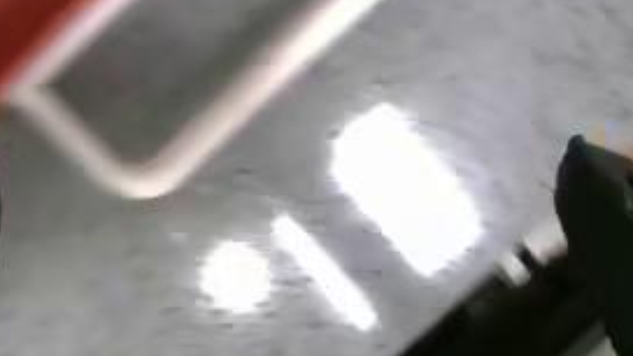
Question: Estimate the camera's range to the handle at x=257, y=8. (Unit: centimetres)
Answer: It's roughly 25.3 centimetres from the lens.

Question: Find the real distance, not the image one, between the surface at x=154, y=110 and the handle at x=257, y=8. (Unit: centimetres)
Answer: The distance is about 4.8 centimetres.

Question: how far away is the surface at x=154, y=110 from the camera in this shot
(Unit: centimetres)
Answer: I'd say 24.9 centimetres.

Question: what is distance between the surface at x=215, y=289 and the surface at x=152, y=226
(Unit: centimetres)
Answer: About 3.2 centimetres, straight-line.

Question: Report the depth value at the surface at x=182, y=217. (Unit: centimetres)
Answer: Maybe 25.7 centimetres.

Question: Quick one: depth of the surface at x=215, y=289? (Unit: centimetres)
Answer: That's 26.4 centimetres.

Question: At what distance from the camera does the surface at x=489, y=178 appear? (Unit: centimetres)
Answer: Close to 28.3 centimetres.

